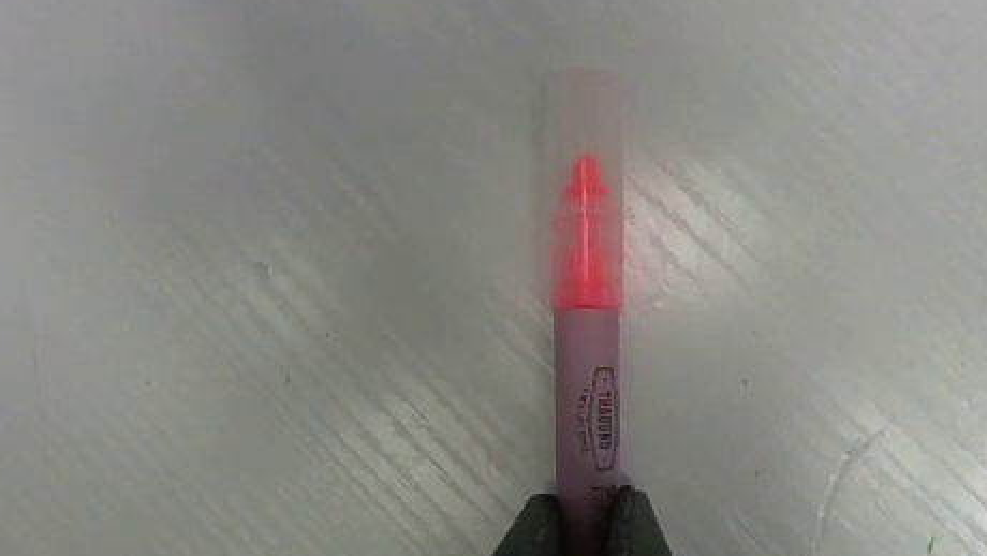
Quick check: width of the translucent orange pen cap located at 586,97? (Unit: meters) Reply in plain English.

The breadth of the translucent orange pen cap located at 586,97 is about 0.012 meters.

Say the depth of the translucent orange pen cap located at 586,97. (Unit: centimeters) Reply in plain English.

The camera sees the translucent orange pen cap located at 586,97 at a depth of 14.3 centimeters.

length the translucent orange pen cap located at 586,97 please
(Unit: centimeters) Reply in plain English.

The overall length of the translucent orange pen cap located at 586,97 works out to 4.1 centimeters.

